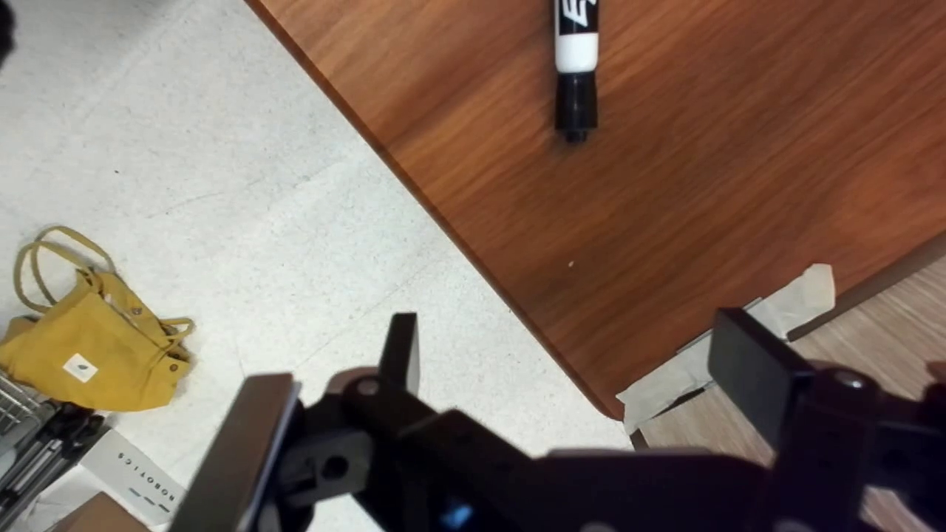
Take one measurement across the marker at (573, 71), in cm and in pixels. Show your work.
Physical size ≈ 1.4 cm
Opposite edges: (558, 71), (594, 71)
Size in the image = 594 - 558 = 36 px
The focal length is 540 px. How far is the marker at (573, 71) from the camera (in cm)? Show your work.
Distance = focal length · physical size / size in the image = 540 · 1.4 / 36 = 21.0 cm
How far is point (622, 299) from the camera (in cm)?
26.3
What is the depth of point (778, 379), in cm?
12.8
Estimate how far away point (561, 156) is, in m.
0.24
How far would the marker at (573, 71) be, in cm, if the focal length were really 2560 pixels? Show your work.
Distance = focal length · physical size / size in the image = 2560 · 1.4 / 36 = 99.6 cm
